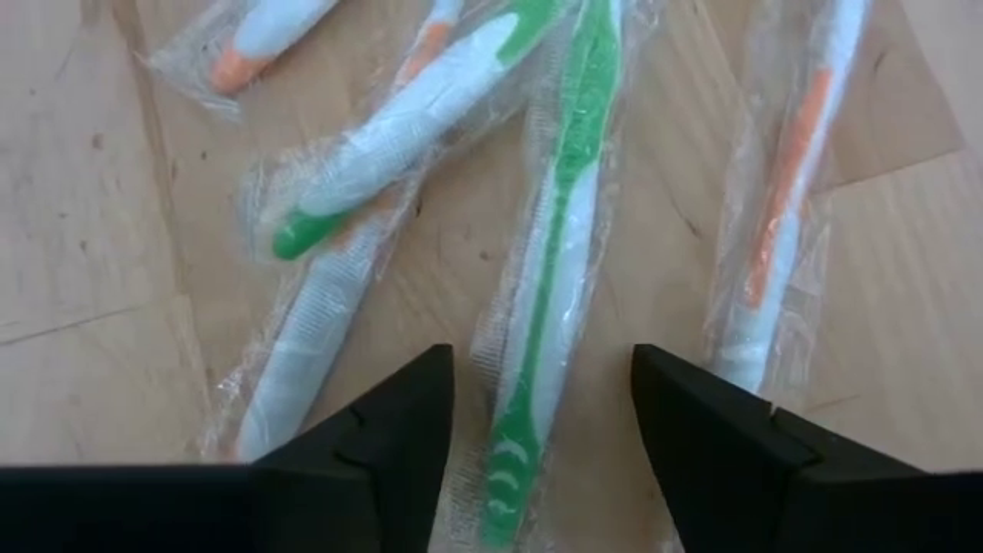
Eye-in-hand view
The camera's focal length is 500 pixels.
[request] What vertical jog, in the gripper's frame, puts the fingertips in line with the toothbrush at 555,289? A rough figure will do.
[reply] 19 mm up.
